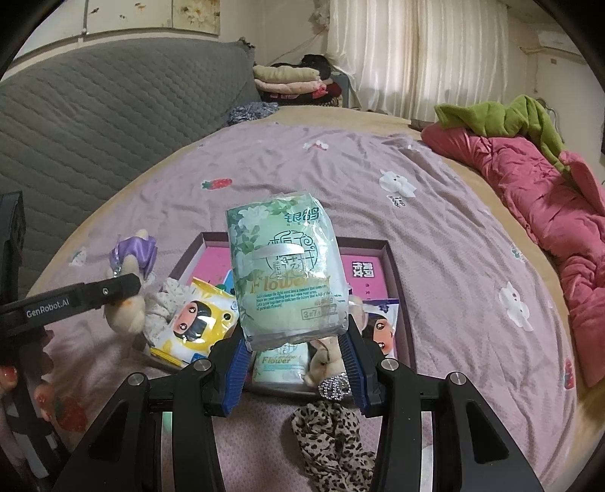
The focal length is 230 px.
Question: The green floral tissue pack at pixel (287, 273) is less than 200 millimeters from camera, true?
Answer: Yes

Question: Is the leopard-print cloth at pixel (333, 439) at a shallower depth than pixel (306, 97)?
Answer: Yes

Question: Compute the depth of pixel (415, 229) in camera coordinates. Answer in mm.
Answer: 383

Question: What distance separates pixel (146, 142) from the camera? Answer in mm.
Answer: 626

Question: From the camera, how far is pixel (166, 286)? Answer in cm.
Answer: 25.8

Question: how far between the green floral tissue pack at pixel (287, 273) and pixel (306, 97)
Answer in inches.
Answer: 71.5

